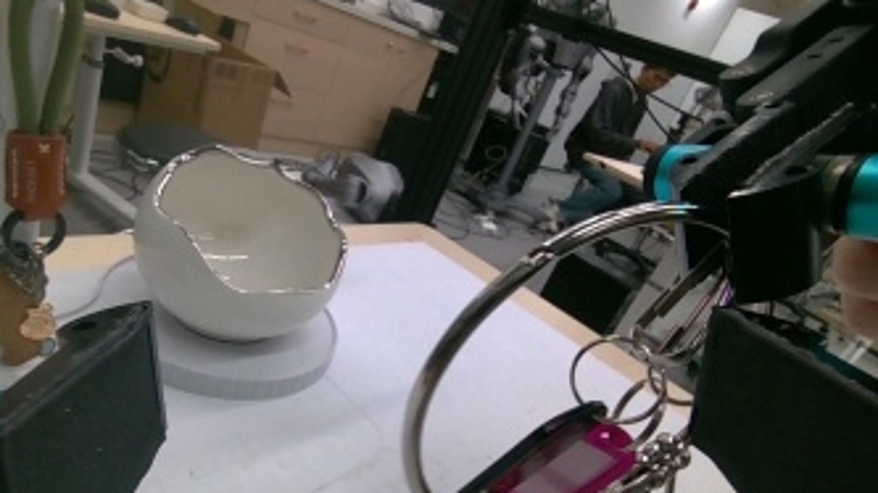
How broad is the white eggshell-shaped bowl?

Around 0.127 m.

Locate a gingerbread-shaped fob and estimate the distance from the camera (m).

(6, 309), 0.270 m

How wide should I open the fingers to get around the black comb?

There isn't a black comb in this view.

